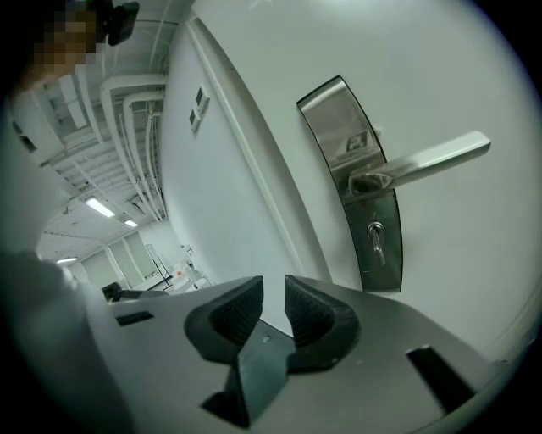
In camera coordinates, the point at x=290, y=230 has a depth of 0.292 metres.
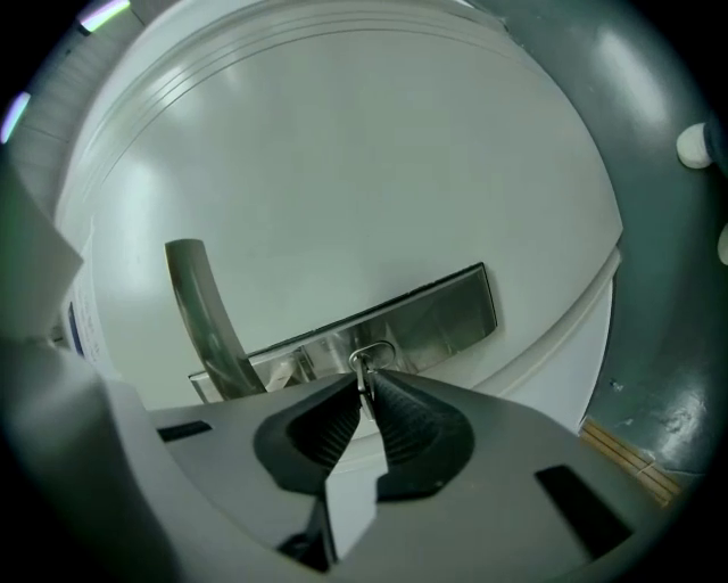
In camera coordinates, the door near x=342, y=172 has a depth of 0.140 metres.
